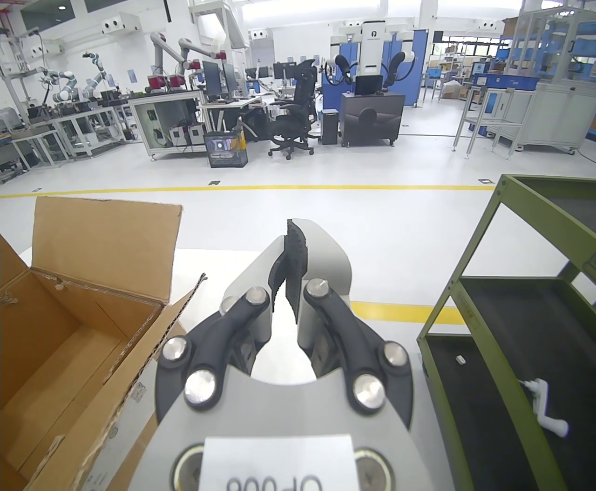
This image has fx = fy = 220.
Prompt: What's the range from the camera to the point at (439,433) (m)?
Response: 0.7

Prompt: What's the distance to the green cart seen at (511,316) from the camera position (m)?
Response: 0.6

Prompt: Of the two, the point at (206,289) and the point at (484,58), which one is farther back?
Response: point at (484,58)

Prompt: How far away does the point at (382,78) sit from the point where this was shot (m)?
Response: 3.0

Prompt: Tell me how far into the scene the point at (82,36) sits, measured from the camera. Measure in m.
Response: 4.4

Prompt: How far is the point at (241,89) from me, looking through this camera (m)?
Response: 3.8

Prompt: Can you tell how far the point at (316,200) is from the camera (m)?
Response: 2.1

